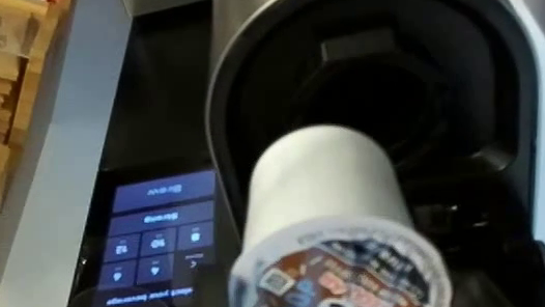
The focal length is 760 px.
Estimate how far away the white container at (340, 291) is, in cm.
15.5
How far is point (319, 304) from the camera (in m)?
0.16
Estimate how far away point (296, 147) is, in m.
0.18
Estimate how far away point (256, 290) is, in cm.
15.8
